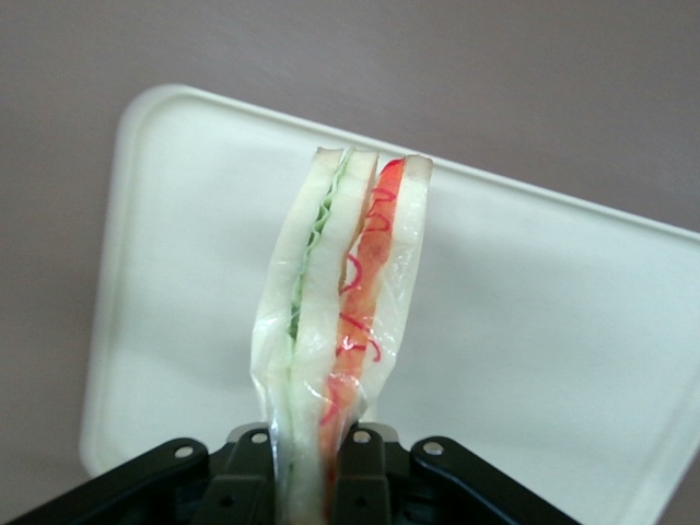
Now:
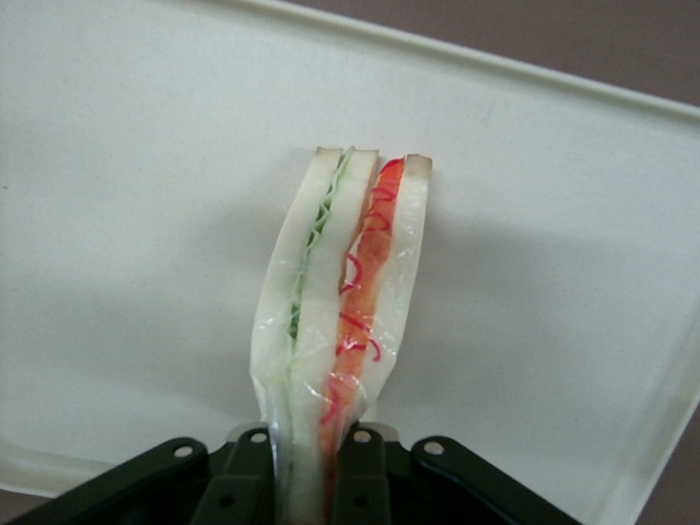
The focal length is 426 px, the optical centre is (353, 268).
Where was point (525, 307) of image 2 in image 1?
[559, 374]
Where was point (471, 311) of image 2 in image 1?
[516, 374]
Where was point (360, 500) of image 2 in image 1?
on the gripper
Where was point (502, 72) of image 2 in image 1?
[553, 198]
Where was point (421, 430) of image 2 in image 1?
hidden
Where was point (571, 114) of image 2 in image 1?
[604, 231]
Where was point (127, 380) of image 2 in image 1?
[235, 412]
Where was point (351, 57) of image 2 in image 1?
[439, 182]
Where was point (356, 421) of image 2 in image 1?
on the gripper
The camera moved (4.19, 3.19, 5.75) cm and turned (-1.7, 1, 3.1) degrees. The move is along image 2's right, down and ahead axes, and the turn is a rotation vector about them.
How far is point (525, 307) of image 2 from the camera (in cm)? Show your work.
Match in image 1: (559, 374)
Lens distortion: small
Without the rotation = (559, 374) rotated by (1.7, -1, -3.1) degrees = (554, 349)
Disparity in y = 349 - 307 = 42 px
Pixels from centre = 349 - 268 = 81 px
Depth = (focal length * move down - pixels from centre * move ahead) / disparity = (426 * 3.19 - 81 * 5.75) / 42 = (1358.94 - 465.75) / 42 = 893.19 / 42 = 21.3 cm
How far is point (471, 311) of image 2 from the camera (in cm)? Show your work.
Match in image 1: (516, 374)
Lens distortion: small
Without the rotation = (516, 374) rotated by (1.7, -1, -3.1) degrees = (512, 351)
Disparity in x = 512 - 471 = 41 px
Pixels from centre = 512 - 353 = 159 px
Depth = (focal length * move right - pixels from centre * move ahead) / disparity = (426 * 4.19 - 159 * 5.75) / 41 = (1784.94 - 914.25) / 41 = 870.69 / 41 = 21.2 cm
